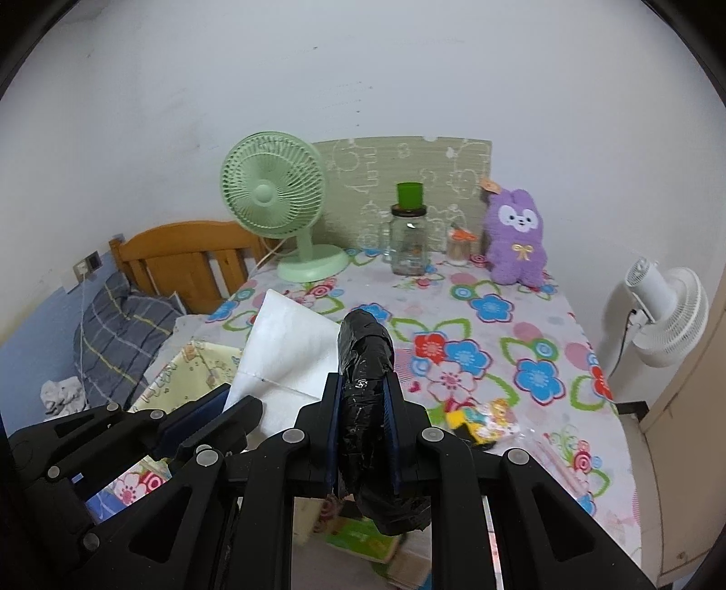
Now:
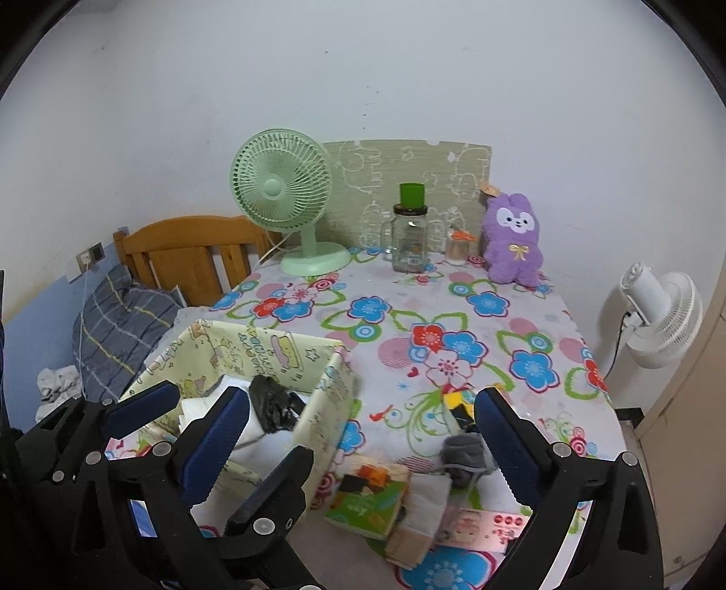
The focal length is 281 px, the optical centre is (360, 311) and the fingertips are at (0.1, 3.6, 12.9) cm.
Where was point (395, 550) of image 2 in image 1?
[397, 573]
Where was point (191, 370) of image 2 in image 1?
[187, 392]
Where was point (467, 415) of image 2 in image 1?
[470, 435]
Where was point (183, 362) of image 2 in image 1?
[178, 385]
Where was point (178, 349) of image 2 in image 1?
[172, 374]
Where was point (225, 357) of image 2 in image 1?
[221, 378]
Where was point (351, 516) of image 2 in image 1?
[353, 542]
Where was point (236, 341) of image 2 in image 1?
[230, 364]
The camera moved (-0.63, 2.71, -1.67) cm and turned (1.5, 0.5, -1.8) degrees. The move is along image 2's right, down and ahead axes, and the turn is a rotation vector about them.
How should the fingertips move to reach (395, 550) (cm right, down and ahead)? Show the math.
Same point in image 1: (397, 573)
Lens distortion: too large to triangulate
Depth: about 16.4 cm
Right of the camera: about 2.9 cm
Down from the camera: about 19.4 cm
Offset = (right, down, depth) - fingertips = (2.9, 19.4, 16.4) - (0.1, 3.6, 12.9) = (2.8, 15.8, 3.5) cm
If I closed now, would that point be between the fingertips? no
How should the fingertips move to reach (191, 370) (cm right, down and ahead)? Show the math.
Same point in image 1: (187, 392)
Lens distortion: too large to triangulate
Depth: about 28.9 cm
Right of the camera: about -20.5 cm
Down from the camera: about 7.1 cm
Offset = (right, down, depth) - fingertips = (-20.5, 7.1, 28.9) - (0.1, 3.6, 12.9) = (-20.6, 3.5, 16.0) cm
If I closed now, would that point be between the fingertips? no
